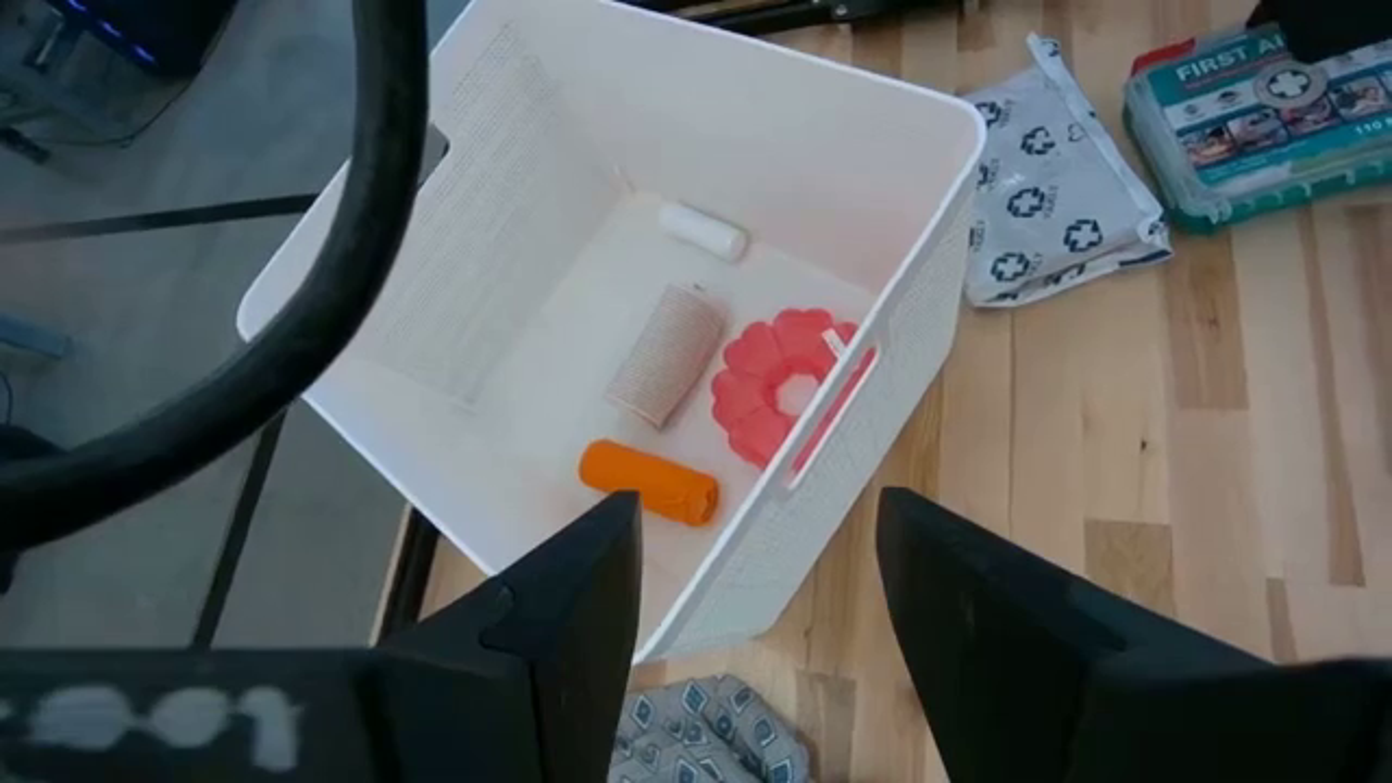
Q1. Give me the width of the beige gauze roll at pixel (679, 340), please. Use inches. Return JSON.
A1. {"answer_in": 2.2}

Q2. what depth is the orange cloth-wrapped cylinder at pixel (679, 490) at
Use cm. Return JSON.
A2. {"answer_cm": 50.5}

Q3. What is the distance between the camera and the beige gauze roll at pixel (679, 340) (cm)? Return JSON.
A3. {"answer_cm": 53.9}

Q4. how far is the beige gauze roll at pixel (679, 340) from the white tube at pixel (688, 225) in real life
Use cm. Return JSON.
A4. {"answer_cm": 11.2}

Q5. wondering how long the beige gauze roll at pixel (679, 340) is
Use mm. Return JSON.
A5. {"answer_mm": 104}

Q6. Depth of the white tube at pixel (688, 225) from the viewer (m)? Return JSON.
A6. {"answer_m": 0.589}

